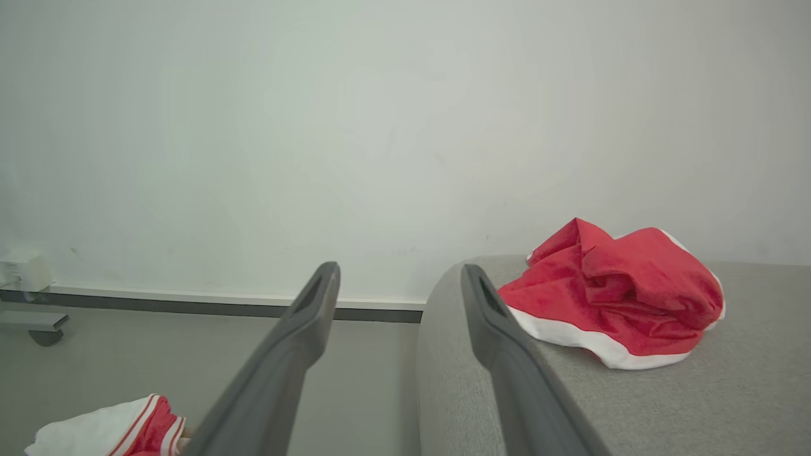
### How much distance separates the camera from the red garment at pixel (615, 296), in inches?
roughly 11 in

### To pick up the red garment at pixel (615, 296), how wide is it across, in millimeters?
roughly 191 mm

